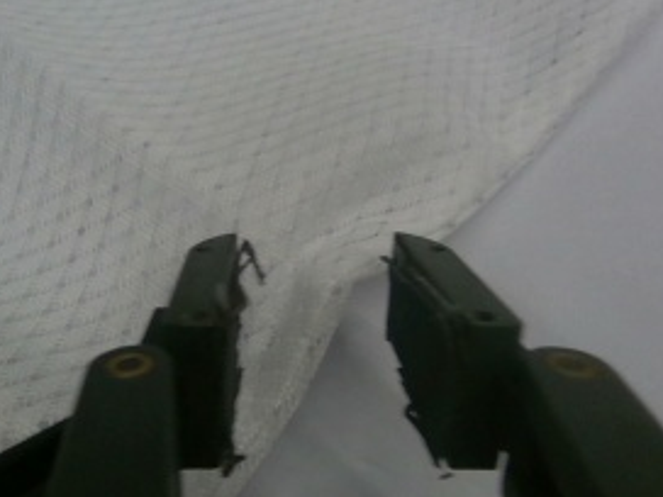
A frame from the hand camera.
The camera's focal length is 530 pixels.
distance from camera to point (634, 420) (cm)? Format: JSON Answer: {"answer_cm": 6.3}
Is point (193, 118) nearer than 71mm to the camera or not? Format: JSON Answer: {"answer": false}
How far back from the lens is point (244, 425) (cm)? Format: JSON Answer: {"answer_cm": 10.5}
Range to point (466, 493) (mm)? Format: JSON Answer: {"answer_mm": 132}
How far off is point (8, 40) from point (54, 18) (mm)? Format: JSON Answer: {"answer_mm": 17}
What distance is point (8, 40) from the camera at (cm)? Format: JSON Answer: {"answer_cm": 15.4}
